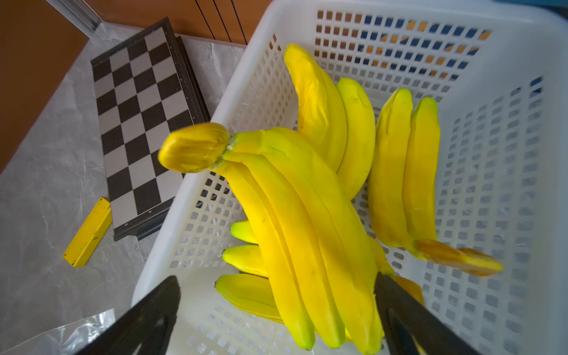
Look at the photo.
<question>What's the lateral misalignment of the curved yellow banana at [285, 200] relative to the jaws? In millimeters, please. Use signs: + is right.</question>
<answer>4</answer>
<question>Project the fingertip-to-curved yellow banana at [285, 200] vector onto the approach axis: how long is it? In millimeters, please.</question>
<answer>54</answer>
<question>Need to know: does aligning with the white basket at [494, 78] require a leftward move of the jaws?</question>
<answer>No</answer>
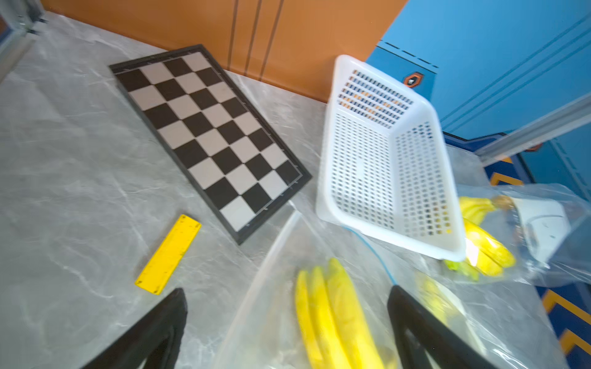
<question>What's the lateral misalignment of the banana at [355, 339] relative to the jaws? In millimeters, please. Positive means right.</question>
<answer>77</answer>
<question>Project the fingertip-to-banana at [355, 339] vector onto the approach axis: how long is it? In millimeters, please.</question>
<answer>73</answer>
